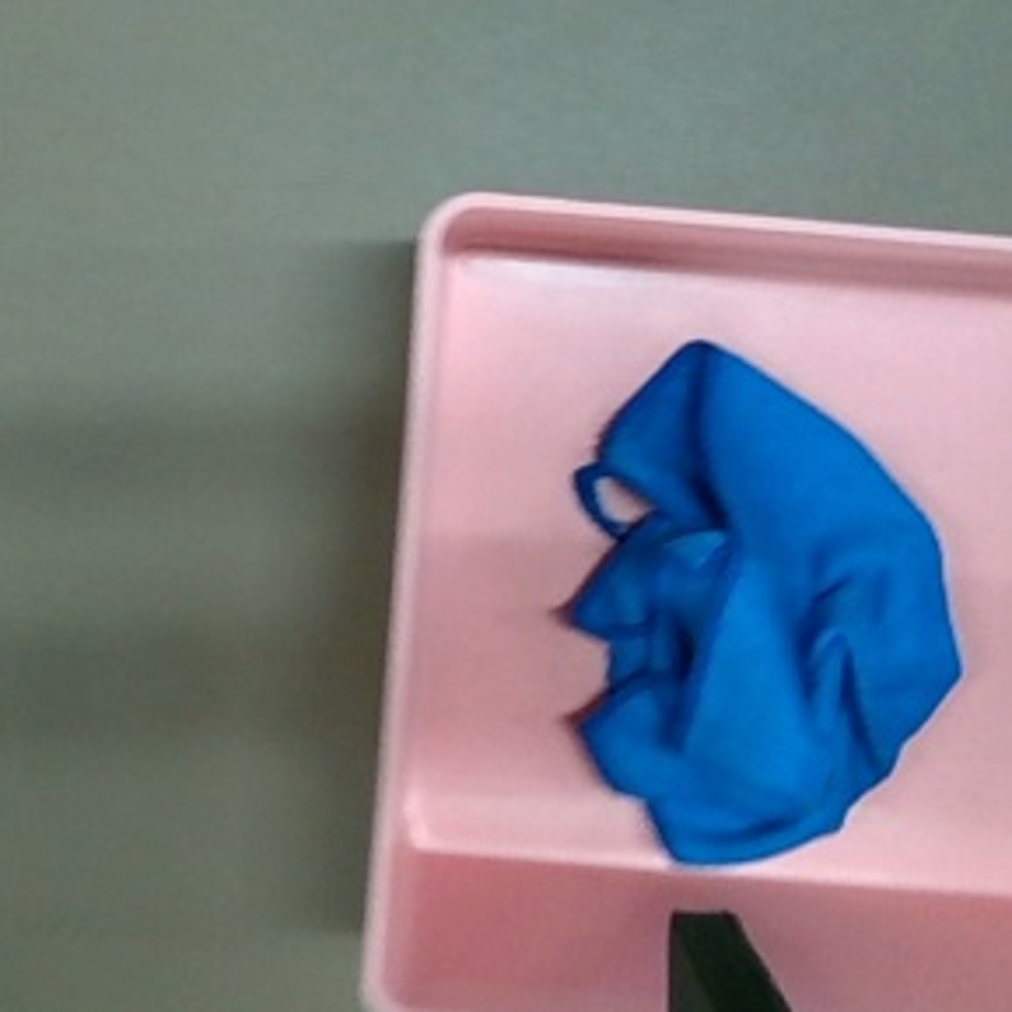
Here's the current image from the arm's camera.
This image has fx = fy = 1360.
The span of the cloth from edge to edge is 15 centimetres.
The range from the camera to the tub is 44 centimetres.
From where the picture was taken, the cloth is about 43 centimetres away.
